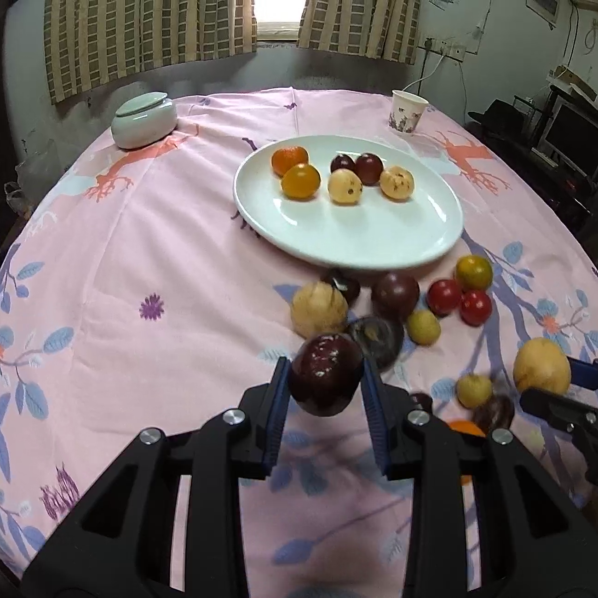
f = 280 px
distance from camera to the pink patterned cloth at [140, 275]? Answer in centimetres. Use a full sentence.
The pink patterned cloth at [140, 275] has a depth from the camera of 22.8 cm.
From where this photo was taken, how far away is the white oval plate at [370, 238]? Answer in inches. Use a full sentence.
The camera is separated from the white oval plate at [370, 238] by 10.9 in.
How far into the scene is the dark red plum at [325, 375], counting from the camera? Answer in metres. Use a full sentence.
The camera sees the dark red plum at [325, 375] at a depth of 0.099 m.
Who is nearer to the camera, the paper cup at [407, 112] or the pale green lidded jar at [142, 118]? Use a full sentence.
Of the two, the paper cup at [407, 112] and the pale green lidded jar at [142, 118], the one nearest the camera is the pale green lidded jar.
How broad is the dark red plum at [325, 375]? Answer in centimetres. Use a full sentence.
For the dark red plum at [325, 375], the width is 2.7 cm.
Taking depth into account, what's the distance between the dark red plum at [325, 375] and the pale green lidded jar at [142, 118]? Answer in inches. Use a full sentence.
The 3D distance between the dark red plum at [325, 375] and the pale green lidded jar at [142, 118] comes to 21.0 in.
